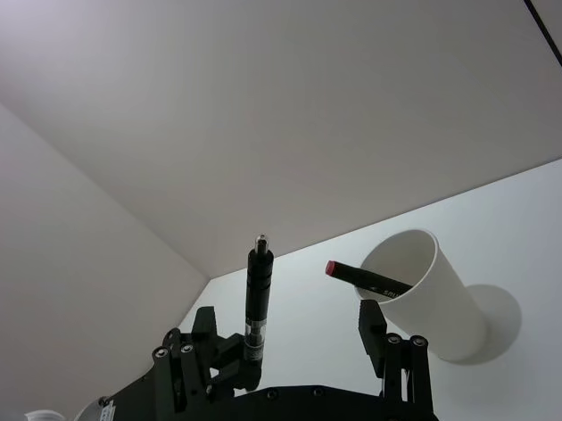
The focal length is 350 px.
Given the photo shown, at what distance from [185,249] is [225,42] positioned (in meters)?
0.67

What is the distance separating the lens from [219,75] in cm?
54.8

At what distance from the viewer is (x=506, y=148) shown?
44.1 cm

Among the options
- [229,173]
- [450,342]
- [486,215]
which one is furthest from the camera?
[229,173]

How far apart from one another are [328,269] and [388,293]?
6.1 cm

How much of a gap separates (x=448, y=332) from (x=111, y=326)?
2.690 feet

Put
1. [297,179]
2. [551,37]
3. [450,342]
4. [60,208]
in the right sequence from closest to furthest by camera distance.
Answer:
[450,342] → [551,37] → [297,179] → [60,208]

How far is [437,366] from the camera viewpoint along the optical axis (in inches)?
13.96

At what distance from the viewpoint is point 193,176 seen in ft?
2.48

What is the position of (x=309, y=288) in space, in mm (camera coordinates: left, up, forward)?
(-52, -144, 647)

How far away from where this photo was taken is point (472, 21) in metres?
0.36

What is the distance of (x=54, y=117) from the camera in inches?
32.38

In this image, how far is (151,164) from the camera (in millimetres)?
788

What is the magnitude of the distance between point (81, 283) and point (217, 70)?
0.64m

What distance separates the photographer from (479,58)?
0.39 meters

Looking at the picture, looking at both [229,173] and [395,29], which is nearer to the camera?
[395,29]

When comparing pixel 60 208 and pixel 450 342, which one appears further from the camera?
pixel 60 208

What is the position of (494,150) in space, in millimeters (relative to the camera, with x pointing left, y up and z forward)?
(-274, 77, 449)

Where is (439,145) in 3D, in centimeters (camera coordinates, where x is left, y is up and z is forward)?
(-21.6, 8.8, 47.8)

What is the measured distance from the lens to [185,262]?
103.8 centimetres

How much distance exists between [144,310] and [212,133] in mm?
554

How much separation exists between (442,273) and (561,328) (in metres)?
0.11

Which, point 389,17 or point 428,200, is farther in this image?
point 428,200
